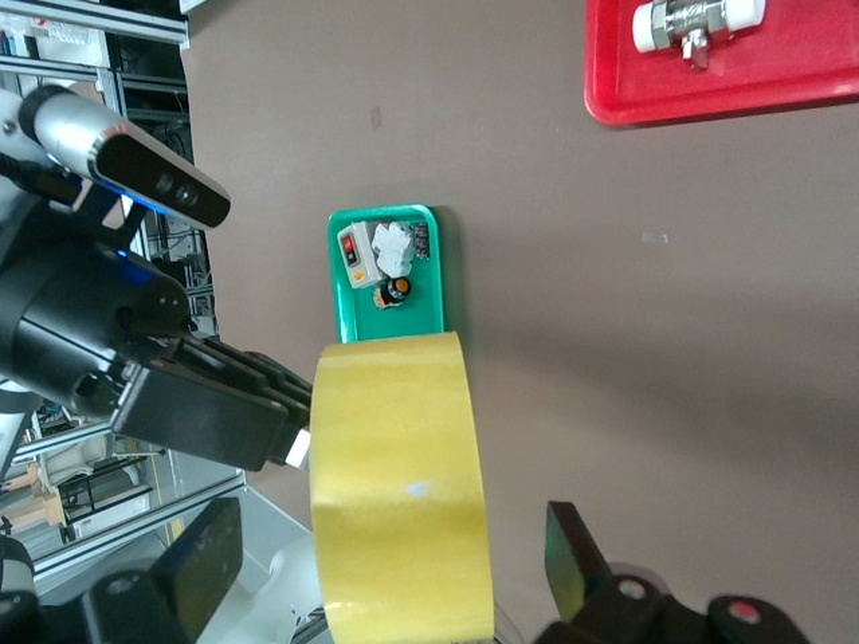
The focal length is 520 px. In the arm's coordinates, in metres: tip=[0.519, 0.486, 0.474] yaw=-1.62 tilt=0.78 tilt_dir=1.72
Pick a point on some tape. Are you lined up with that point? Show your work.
Tape: at (396, 485)
Going straight down, the gripper lands at: (398, 513)
Gap right in the image: about 0.001 m
Gap up in the image: about 0.010 m
Image right, in the arm's axes = (cos(yaw), sin(yaw)) = (cos(-1.62), sin(-1.62)) = (-0.049, -0.999)
Image up, in the arm's axes = (-sin(yaw), cos(yaw)) = (0.999, -0.049)
Move = gap right * image right + gap up * image up = 0.001 * (-0.049, -0.999) + 0.010 * (0.999, -0.049) = (0.010, -0.001) m
Goal = tip + move = (0.519, 0.486) + (0.010, -0.001) = (0.529, 0.485) m
Distance to move = sqrt(0.010^2 + (-0.001)^2) = 0.010 m
Lined up (within 0.02 m)? 0.010 < 0.02, so yes
